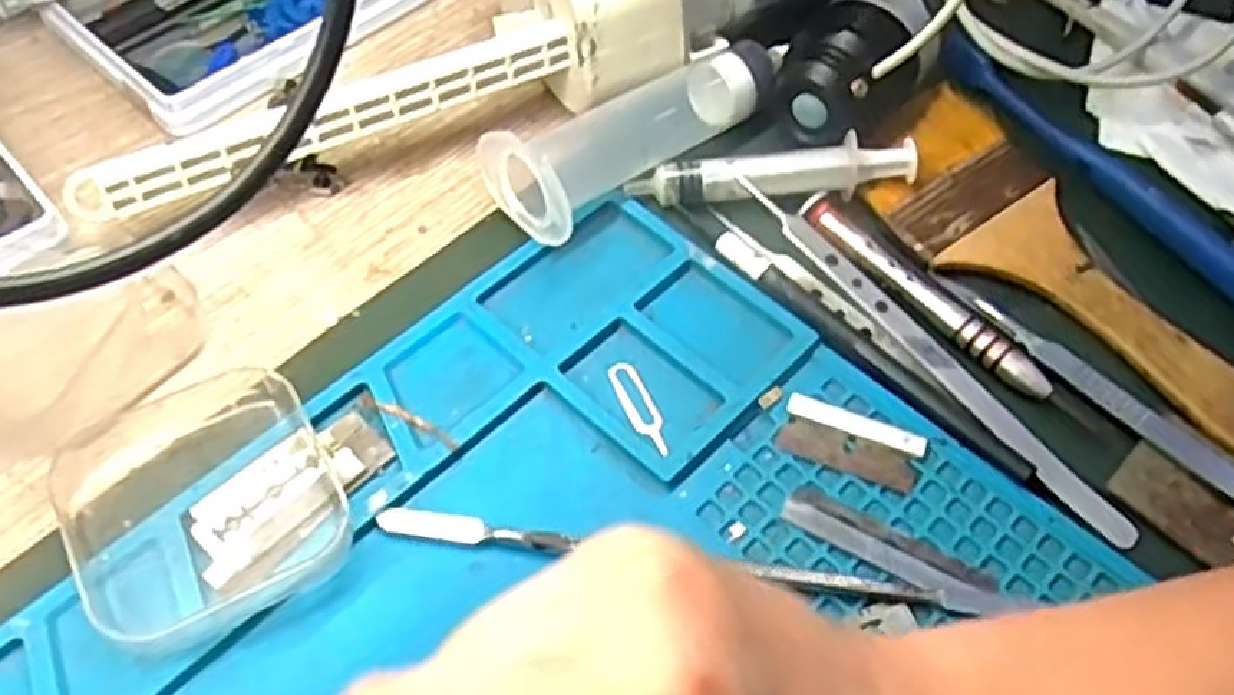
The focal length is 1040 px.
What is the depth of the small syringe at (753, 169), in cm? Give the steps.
Endpoints: (623, 189), (917, 152)
Physical span ≈ 9.7 cm
Span in pixels = √((917 − 623)² + (189 − 152)²) = 296 px
Depth = focal length × physical span ÷ span in pixels = 1040 × 9.7 ÷ 296 = 34.1 cm
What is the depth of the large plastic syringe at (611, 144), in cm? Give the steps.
Endpoints: (479, 169), (781, 60)
Physical span ≈ 10.6 cm
Span in pixels = √((781 − 479)² + (169 − 60)²) = 321 px
Depth = focal length × physical span ÷ span in pixels = 1040 × 10.6 ÷ 321 = 34.3 cm
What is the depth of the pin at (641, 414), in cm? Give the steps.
Endpoints: (615, 363), (667, 456)
Physical span ≈ 3.1 cm
Span in pixels = √((667 − 615)² + (456 − 363)²) = 107 px
Depth = focal length × physical span ÷ span in pixels = 1040 × 3.1 ÷ 107 = 30.1 cm
